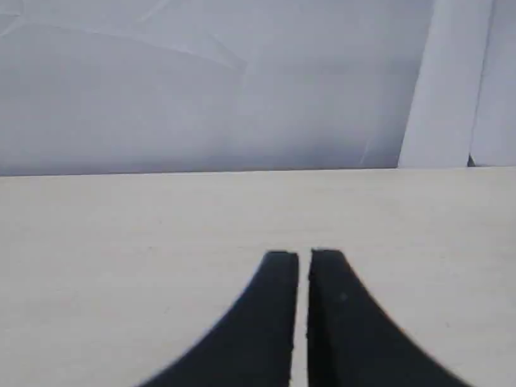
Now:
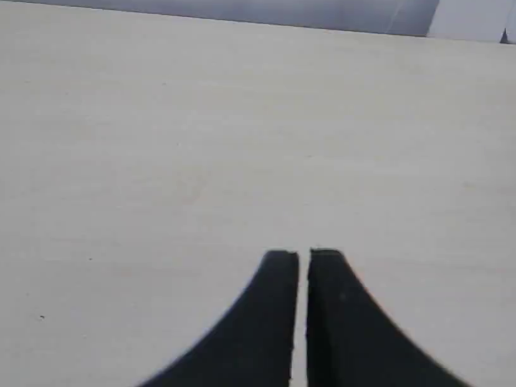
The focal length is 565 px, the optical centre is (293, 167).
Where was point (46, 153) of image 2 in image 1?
[42, 336]
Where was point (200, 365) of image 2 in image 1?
on the gripper
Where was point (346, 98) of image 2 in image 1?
[327, 240]
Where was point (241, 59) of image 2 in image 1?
[226, 211]
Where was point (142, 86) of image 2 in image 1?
[133, 251]
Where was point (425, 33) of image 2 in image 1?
[395, 164]
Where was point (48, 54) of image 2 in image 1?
[42, 228]
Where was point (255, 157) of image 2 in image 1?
hidden
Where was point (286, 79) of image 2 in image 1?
[269, 227]
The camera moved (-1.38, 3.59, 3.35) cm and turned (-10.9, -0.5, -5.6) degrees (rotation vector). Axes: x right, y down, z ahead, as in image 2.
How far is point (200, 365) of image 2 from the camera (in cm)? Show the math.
Match in image 1: it moves with the camera, so can't triangulate
Depth ≈ 7.2 cm
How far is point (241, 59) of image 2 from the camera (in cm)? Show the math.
Match in image 1: (226, 211)
Lens distortion: small
Corrected for the turn = (226, 211) rotated by (10.9, 0.5, 5.6) degrees = (232, 97)
Shift in y = 97 - 59 = 38 px
Pixels from centre = 97 - 167 = -70 px
Depth = (focal length * move down - pixels from centre * move ahead) / shift = (565 * 3.59 - (-70) * 3.35) / 38 = (2028.35 - (-234.5)) / 38 = 2262.85 / 38 = 59.5 cm
